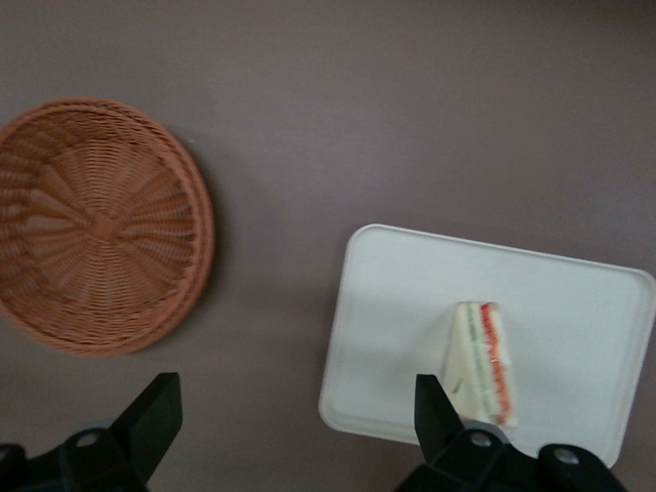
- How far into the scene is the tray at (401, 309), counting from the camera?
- 19.5 inches
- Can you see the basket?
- Yes
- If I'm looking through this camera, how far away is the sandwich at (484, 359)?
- 17.3 inches
